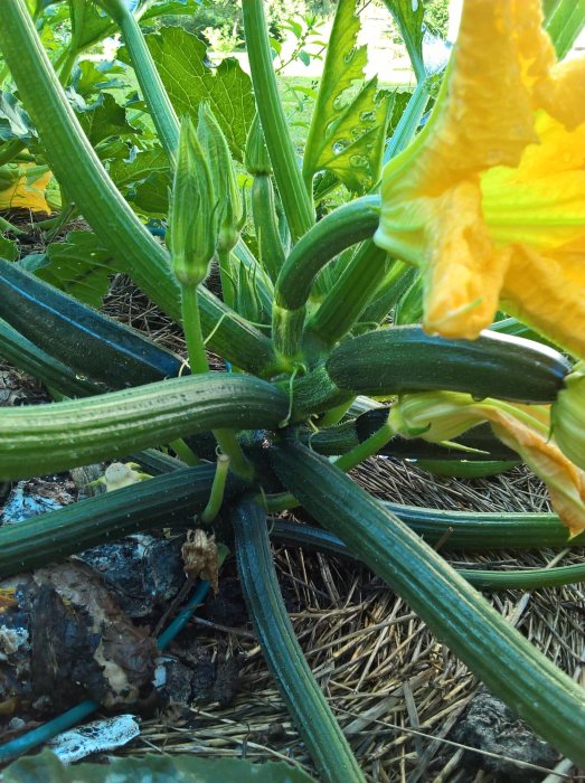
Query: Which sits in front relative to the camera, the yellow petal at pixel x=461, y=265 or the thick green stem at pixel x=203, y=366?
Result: the yellow petal
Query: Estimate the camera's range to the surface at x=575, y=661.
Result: 81.8 cm
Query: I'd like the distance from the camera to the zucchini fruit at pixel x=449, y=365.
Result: 65.8 cm
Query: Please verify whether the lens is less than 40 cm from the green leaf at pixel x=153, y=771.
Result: no
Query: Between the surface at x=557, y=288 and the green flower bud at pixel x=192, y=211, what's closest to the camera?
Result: the surface at x=557, y=288
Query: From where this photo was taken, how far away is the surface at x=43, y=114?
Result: 75.2 cm
